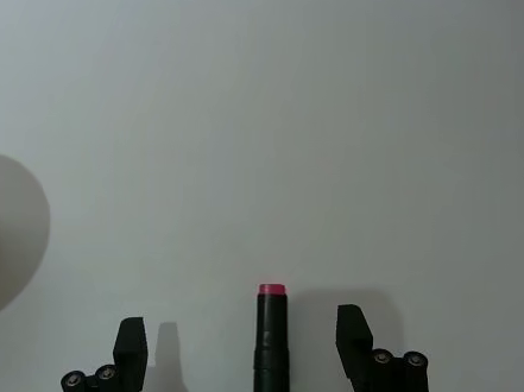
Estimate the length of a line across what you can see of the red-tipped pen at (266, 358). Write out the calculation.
Real span ≈ 1.5 cm
Edges: (254, 358), (289, 358)
Apparent span = 289 − 254 = 35 px
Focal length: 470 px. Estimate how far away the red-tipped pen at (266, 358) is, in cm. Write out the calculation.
Distance from the camera = focal length × real span / apparent span = 470 × 1.5 / 35 = 20.1 cm
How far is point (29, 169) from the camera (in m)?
0.25
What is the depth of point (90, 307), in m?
0.23
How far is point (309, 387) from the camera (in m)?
0.22
